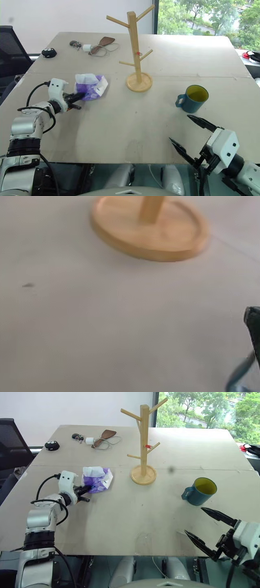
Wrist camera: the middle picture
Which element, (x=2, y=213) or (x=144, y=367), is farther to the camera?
(x=2, y=213)

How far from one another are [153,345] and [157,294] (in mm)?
59

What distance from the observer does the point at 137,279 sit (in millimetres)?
326

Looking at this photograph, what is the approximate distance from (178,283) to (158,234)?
0.064m

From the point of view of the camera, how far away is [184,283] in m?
0.338

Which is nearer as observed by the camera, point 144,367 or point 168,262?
point 144,367

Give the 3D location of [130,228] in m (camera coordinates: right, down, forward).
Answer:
(0.000, -0.064, 0.368)

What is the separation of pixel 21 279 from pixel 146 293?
10.2cm

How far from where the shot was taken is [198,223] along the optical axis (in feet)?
1.326

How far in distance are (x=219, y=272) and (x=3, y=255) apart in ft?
0.643

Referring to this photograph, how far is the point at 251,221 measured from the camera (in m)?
0.449

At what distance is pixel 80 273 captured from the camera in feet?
1.033

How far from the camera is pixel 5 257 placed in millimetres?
309

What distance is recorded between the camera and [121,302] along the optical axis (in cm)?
30.0

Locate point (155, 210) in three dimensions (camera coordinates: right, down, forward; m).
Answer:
(0.025, -0.084, 0.387)

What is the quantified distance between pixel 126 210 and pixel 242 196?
0.182 metres

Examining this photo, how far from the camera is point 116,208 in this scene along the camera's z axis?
391mm

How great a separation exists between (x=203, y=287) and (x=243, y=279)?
0.046m

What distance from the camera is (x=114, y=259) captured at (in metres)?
0.342

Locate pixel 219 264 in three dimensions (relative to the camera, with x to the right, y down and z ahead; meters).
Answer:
(0.083, -0.028, 0.371)
